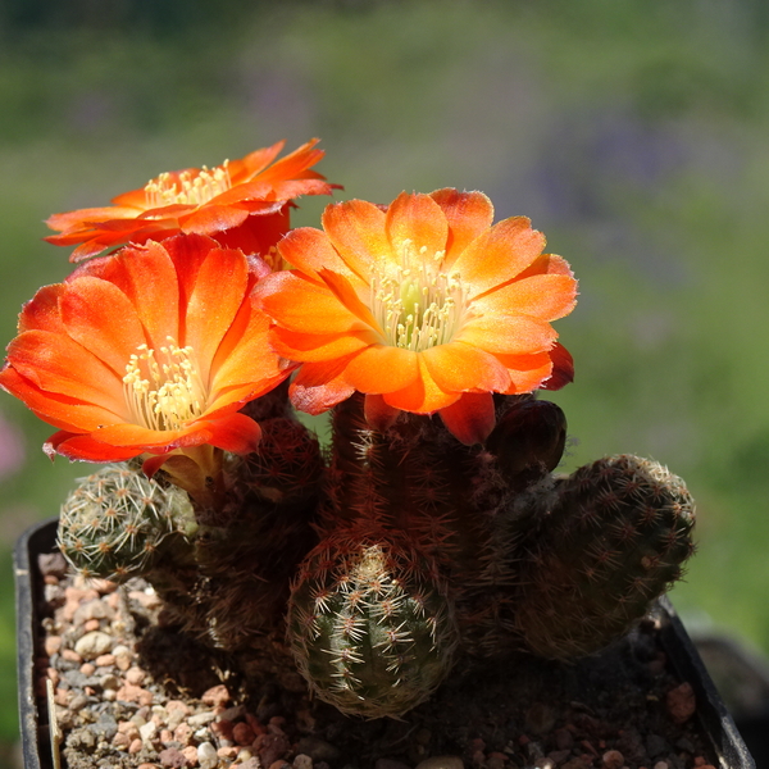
How far away from the viewer does the ribbed cactus body located at (603,555) sit? (Unit: cm) 17.5 cm
how far the cactus crown located at (121,522) from point (123,354)
(Unit: cm) 2.0 cm
Does the flower center located at (417,299) fall at a range of less than 7 cm from the camera? Reply YES or NO. NO
